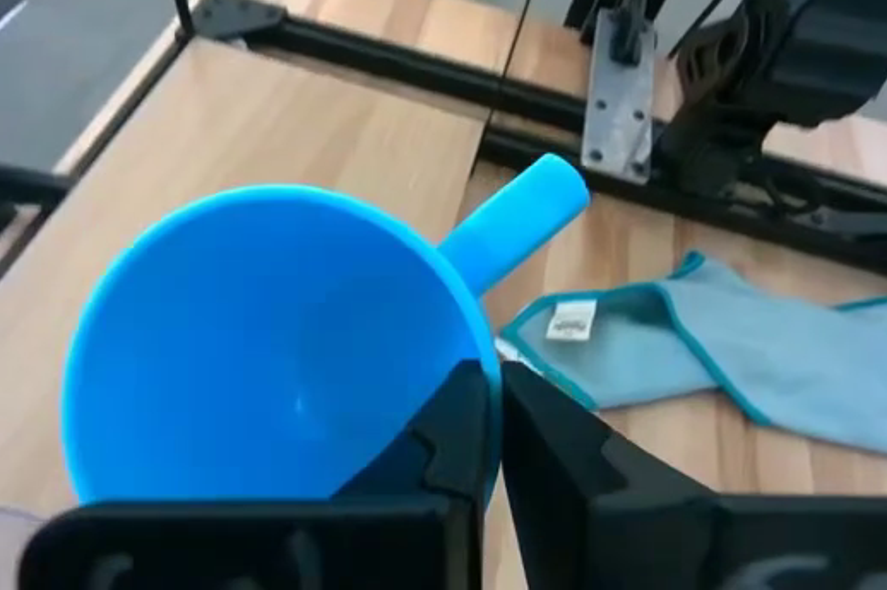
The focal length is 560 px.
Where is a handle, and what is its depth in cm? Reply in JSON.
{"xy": [524, 211], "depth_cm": 13.4}
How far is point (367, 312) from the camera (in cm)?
14.3
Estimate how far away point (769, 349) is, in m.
0.344
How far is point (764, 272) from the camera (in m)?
0.387
